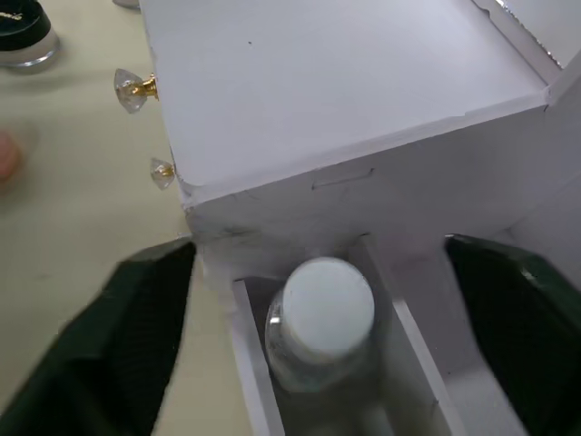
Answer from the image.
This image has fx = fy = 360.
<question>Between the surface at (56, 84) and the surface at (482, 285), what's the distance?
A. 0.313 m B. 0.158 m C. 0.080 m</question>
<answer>A. 0.313 m</answer>
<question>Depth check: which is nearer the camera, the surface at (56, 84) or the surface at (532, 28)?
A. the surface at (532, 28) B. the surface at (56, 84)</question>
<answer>A. the surface at (532, 28)</answer>
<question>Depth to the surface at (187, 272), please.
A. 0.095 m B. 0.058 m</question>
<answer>A. 0.095 m</answer>
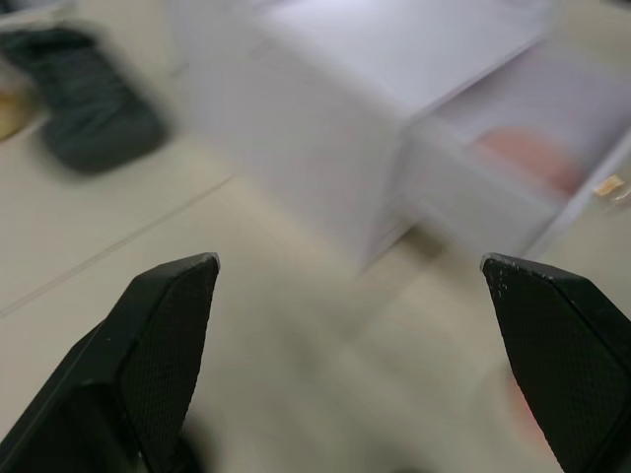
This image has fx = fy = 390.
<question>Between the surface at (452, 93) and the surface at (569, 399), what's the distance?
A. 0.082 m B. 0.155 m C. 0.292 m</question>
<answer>B. 0.155 m</answer>
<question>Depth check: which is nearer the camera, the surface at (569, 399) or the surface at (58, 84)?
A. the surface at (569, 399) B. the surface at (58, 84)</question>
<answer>A. the surface at (569, 399)</answer>
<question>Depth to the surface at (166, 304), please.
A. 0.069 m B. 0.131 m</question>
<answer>A. 0.069 m</answer>
